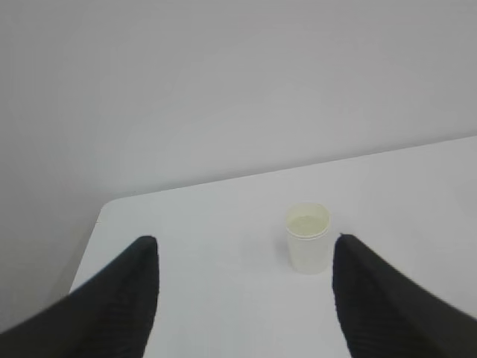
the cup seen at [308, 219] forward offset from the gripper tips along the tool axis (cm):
38
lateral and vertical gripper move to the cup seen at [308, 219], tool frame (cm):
right: 10, then down: 20
